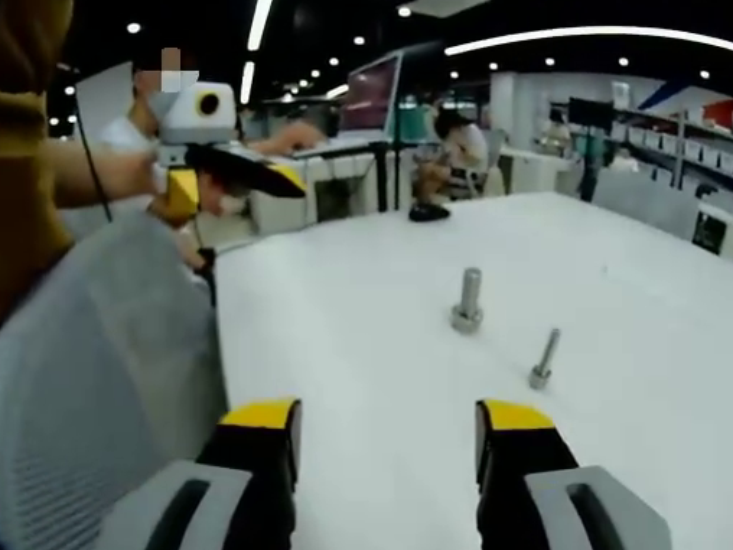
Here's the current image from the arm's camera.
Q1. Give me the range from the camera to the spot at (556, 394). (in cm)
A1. 21.9 cm

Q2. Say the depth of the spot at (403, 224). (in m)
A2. 0.650 m

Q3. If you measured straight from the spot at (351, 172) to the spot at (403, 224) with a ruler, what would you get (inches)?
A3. 61.9 in

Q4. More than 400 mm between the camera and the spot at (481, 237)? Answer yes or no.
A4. Yes

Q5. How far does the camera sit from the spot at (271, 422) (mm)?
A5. 89 mm

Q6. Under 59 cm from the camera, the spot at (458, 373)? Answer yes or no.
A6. Yes

